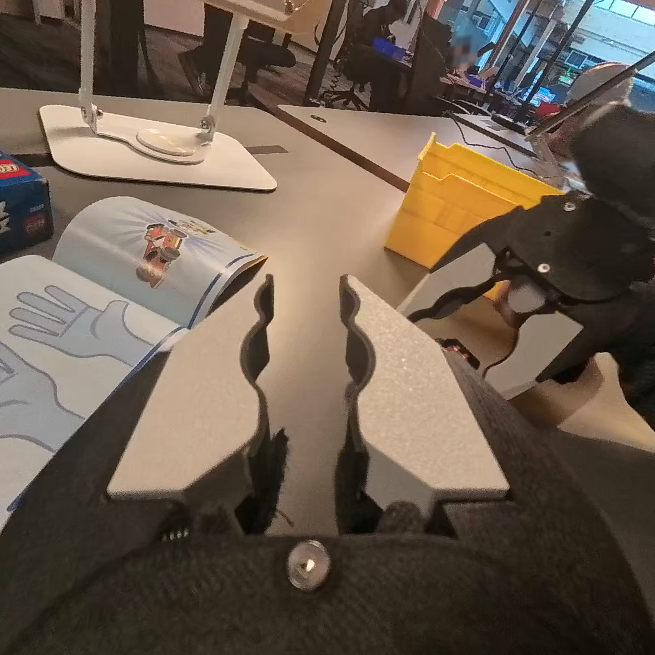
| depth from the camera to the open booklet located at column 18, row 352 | 6.5 inches. |
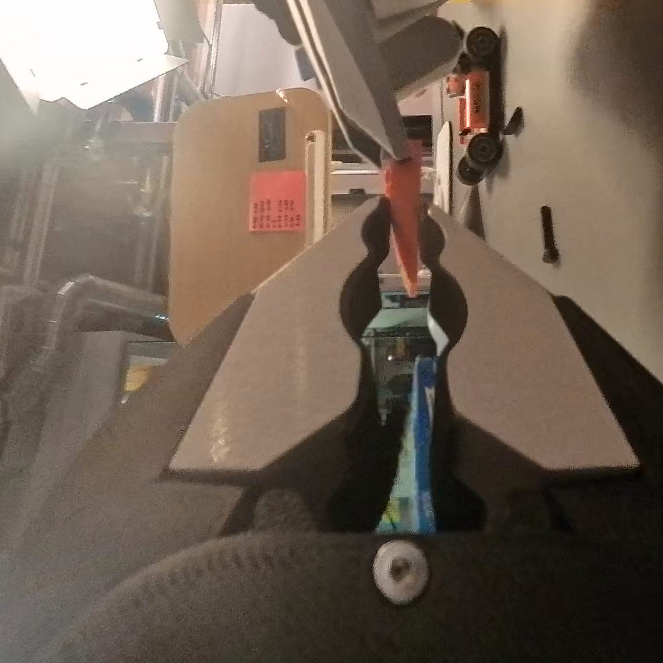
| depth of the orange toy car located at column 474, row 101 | 9.6 inches. |
